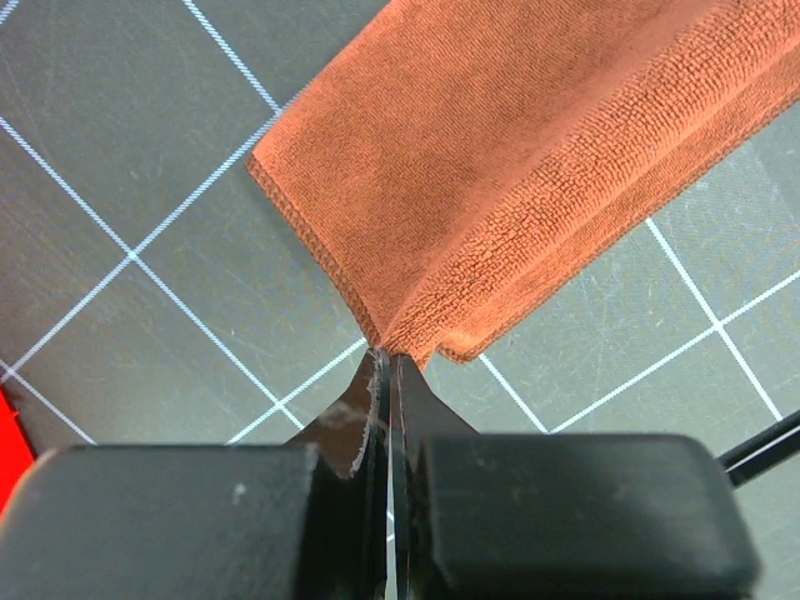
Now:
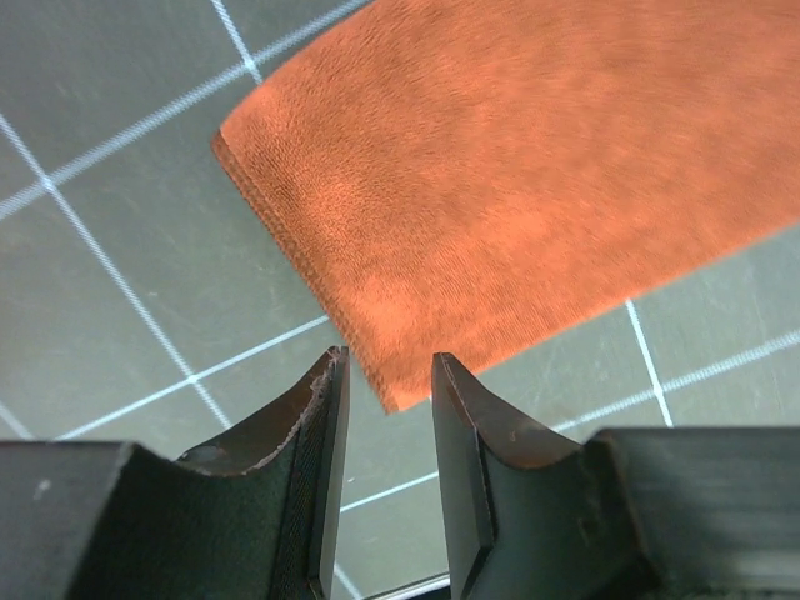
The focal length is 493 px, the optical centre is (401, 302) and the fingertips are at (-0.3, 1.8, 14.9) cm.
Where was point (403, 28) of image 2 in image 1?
[388, 30]
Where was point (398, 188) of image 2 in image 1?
[412, 169]
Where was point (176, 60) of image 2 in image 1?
[220, 125]
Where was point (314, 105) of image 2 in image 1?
[322, 108]
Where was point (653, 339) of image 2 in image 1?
[698, 275]
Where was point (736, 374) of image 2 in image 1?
[793, 291]
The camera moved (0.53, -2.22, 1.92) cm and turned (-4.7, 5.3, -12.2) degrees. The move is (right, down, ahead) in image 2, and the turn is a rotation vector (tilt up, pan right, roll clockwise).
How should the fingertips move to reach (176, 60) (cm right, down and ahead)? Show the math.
Match in image 1: (220, 125)
Lens distortion: small
Without the rotation = (220, 125) rotated by (4.7, -5.3, 12.2) degrees = (208, 28)
Disparity in x = 208 − 176 = 32 px
Pixels from centre = 208 − 401 = -193 px
Depth = (focal length × move right − pixels from centre × move ahead) / disparity = (493 × 0.53 − (-193) × 1.92) / 32 = (261.29 − (-370.56)) / 32 = 631.85 / 32 = 19.7 cm
Right of the camera ≈ -9.1 cm
Down from the camera ≈ -9.8 cm
Offset = (right, down, depth) − fingertips = (-9.1, -9.8, 19.7) − (-0.3, 1.8, 14.9) = (-8.8, -11.6, 4.8) cm
Between the fingers? no
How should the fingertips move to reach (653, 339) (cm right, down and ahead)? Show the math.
Match in image 1: (698, 275)
Lens distortion: small
Without the rotation = (698, 275) rotated by (4.7, -5.3, 12.2) degrees = (643, 293)
Disparity in y = 293 − 339 = -46 px
Pixels from centre = 293 − 302 = -9 px
Depth = (focal length × move down − pixels from centre × move ahead) / disparity = (493 × (-2.22) − (-9) × 1.92) / (-46) = (-1094.46 − (-17.28)) / (-46) = -1077.18 / (-46) = 23.4 cm
Right of the camera = (x − centre x) × depth / focal length = (653 − 401) × 23.4 / 493 = 12.0 cm
Down from the camera = (y − centre y) × depth / focal length = (339 − 302) × 23.4 / 493 = 1.8 cm
Offset = (right, down, depth) − fingertips = (12.0, 1.8, 23.4) − (-0.3, 1.8, 14.9) = (12.3, 0.0, 8.5) cm
Between the fingers? no
